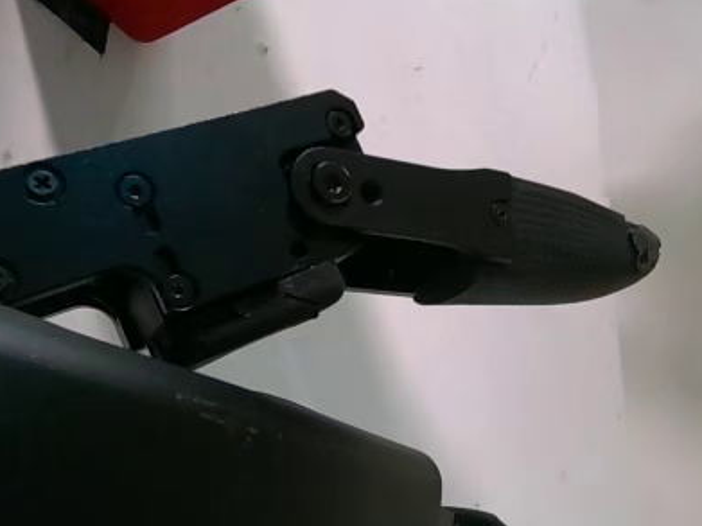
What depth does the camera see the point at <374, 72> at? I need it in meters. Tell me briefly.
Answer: The point at <374, 72> appears at a camera distance of 0.302 m.
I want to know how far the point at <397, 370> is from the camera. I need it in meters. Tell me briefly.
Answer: Relative to the camera, the point at <397, 370> sits at a depth of 0.263 m.
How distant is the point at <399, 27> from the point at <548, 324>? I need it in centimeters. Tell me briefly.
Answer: The estimated distance from the point at <399, 27> to the point at <548, 324> is 17.4 cm.
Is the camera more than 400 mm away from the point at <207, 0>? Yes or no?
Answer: no
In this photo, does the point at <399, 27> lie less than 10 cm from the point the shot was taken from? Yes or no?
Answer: no
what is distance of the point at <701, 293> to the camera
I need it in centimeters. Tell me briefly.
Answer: The camera is separated from the point at <701, 293> by 55.9 cm.
